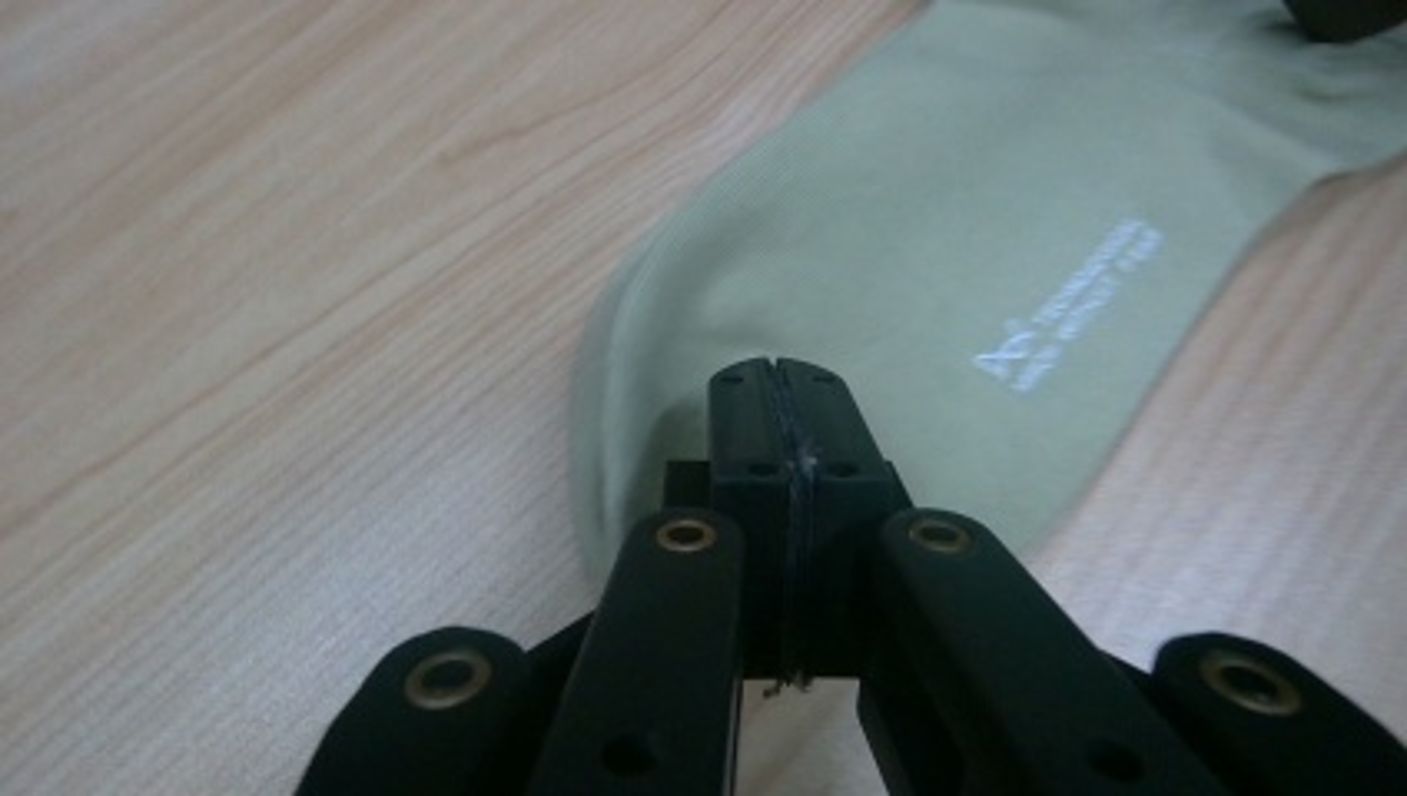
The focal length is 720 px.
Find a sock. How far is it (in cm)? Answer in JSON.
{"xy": [927, 213], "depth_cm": 13.1}
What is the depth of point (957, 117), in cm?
14.4
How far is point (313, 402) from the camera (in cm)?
13.0
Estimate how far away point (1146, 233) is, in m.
0.14
